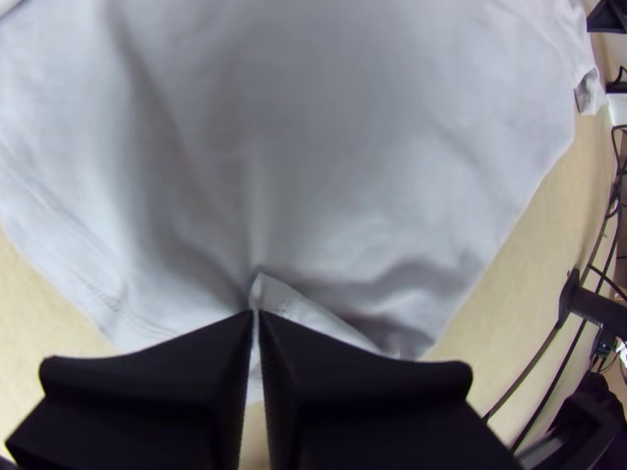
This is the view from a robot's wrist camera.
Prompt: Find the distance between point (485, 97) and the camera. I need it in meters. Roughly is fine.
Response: 0.14 meters

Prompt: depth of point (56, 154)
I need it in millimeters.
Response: 81 millimeters

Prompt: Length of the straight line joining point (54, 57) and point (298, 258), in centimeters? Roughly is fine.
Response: 13 centimeters

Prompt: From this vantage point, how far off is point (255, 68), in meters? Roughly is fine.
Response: 0.10 meters

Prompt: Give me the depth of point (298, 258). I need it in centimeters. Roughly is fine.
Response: 12 centimeters

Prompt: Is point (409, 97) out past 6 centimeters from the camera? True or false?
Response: true

